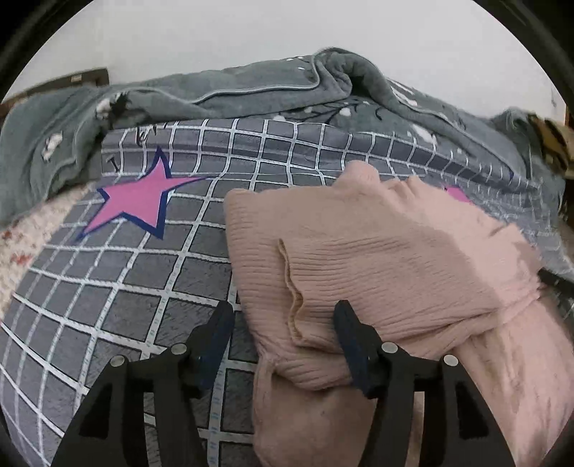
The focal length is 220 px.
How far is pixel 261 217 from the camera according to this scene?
142 millimetres

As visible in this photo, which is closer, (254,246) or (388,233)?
(254,246)

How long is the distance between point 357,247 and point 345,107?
11.73 inches

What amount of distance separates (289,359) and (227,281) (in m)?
0.071

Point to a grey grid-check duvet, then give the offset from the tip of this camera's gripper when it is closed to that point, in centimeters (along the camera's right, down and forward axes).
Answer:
[107, 280], offset (-13.3, -1.1, -0.4)

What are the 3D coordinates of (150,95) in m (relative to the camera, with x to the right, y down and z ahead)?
(-0.212, -0.245, 0.239)

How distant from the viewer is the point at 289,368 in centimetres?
8.9

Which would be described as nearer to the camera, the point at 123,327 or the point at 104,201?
the point at 123,327

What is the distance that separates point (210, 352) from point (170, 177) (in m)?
0.250

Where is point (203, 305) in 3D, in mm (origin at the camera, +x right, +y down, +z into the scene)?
(-48, 34, 125)

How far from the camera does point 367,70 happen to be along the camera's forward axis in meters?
0.273

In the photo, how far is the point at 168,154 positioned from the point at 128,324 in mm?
251

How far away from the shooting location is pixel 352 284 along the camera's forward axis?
0.114 m

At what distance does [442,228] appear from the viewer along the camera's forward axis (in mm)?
196

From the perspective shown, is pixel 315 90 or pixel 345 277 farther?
pixel 315 90

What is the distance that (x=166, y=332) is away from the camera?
10.6 centimetres

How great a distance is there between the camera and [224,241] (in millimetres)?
172

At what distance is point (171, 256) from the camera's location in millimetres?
151
